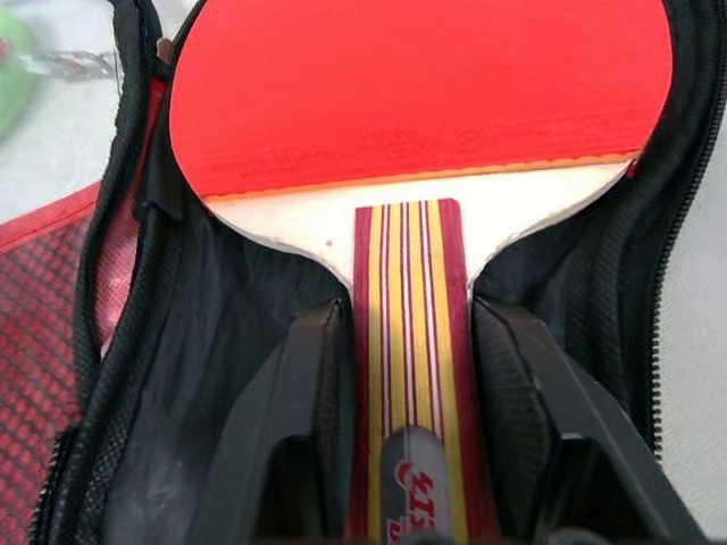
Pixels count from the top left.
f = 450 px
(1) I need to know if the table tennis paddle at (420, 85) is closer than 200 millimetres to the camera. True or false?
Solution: True
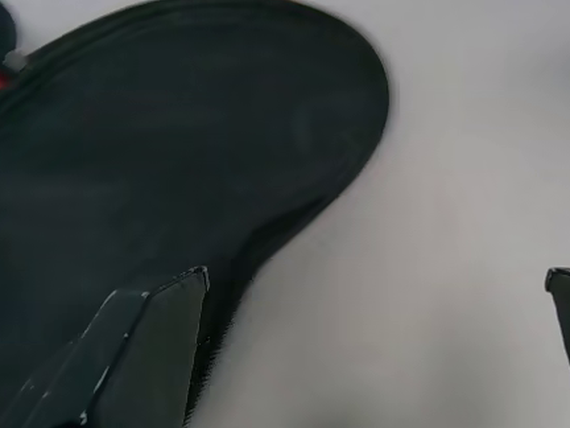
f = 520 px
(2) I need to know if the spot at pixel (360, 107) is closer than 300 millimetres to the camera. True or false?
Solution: True
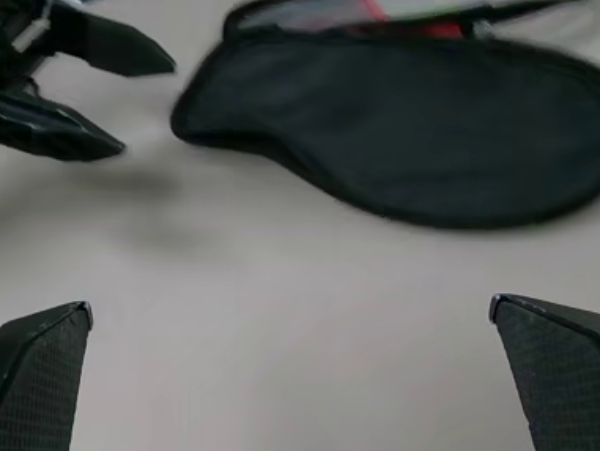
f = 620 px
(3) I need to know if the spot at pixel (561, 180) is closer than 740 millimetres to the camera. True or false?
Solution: True
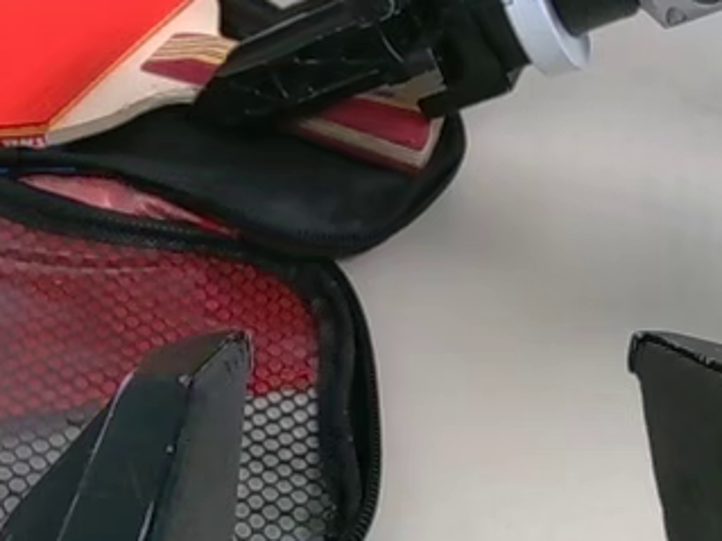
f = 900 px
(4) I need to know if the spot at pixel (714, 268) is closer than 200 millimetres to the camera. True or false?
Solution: False
